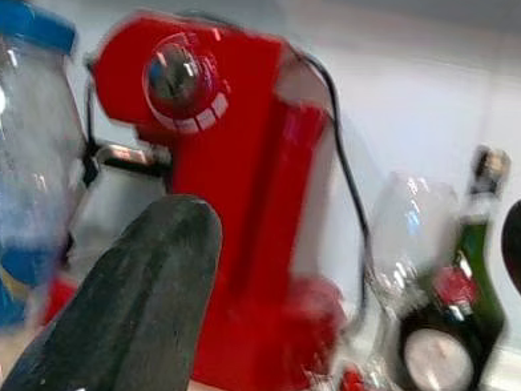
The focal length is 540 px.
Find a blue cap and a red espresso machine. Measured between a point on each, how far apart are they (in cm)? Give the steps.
Blue cap: at (9, 16), depth ≈ 18.9 cm
Red espresso machine: at (193, 81), depth ≈ 41.7 cm
Gap in the image plane ≈ 2.0 cm
Depth gap = 41.7 - 18.9 = 22.8 cm
Total distance = √(gap in the image plane² + depth gap²) = √(2.0² + 22.8²) = 22.9 cm
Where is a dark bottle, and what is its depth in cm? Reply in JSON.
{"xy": [449, 334], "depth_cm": 47.0}
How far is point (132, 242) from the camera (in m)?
0.075
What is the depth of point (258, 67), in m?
0.417
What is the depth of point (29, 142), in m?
0.184
